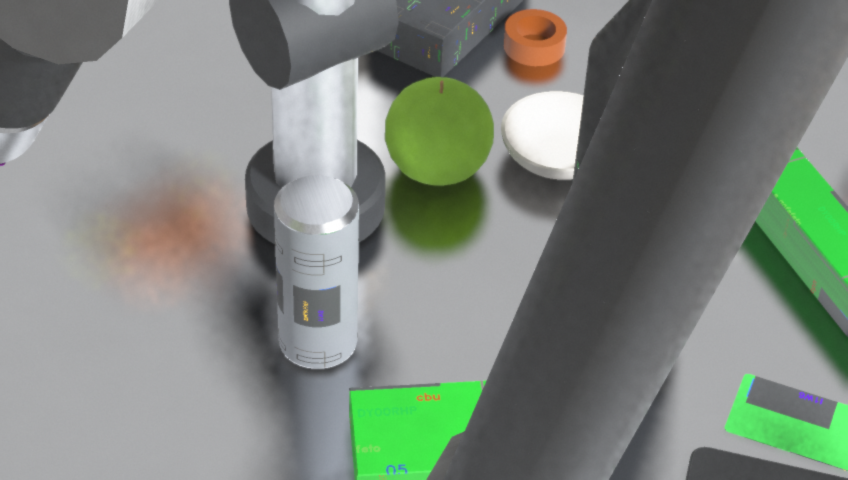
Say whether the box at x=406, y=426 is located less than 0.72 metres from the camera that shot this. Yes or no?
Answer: No.
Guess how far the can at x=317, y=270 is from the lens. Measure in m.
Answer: 1.13
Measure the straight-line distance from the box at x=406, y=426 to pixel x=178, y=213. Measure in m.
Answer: 0.27
